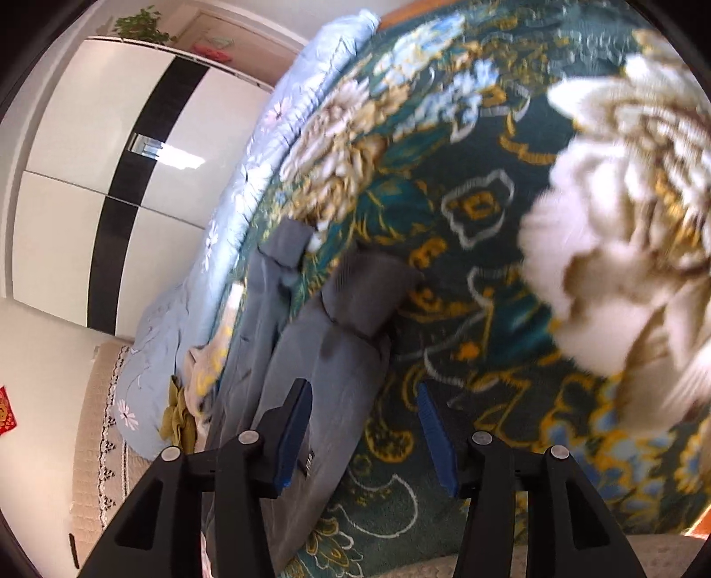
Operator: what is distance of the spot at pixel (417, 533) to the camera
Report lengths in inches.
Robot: roughly 4.9 inches
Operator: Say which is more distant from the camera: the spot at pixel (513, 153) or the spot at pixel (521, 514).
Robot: the spot at pixel (513, 153)
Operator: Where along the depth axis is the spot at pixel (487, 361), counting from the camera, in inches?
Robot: roughly 5.0 inches
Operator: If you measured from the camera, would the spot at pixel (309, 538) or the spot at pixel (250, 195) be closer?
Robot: the spot at pixel (309, 538)
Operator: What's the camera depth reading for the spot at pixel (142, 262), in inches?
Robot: roughly 56.4 inches
